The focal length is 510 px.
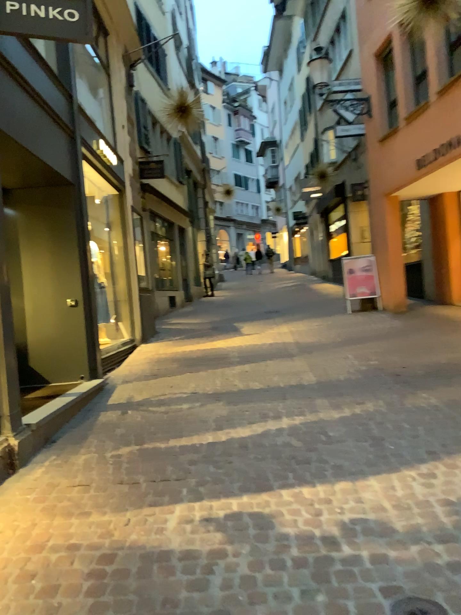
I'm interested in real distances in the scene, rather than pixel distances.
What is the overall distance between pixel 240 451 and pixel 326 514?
1031 millimetres

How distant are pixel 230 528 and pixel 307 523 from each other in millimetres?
377

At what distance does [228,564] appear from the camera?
2193 mm

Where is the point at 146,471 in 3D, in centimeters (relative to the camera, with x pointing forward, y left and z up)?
(326, 53, -109)

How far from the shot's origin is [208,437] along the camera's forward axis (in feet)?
12.6

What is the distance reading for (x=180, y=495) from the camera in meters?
2.89

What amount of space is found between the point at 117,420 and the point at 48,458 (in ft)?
2.85

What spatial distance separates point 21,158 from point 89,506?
10.7 ft

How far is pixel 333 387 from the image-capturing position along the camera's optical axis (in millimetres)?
4996

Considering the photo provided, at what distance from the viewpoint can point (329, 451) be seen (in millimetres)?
3373

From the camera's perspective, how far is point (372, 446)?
3377 mm

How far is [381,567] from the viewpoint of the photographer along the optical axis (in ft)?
6.88

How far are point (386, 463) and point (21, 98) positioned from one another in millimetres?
3983

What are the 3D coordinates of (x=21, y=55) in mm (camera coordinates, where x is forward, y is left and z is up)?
(4305, 1764, 2082)

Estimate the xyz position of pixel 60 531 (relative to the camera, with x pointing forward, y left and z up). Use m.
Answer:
(2.57, 0.86, -1.17)

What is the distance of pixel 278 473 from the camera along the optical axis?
122 inches

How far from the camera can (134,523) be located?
2594 mm
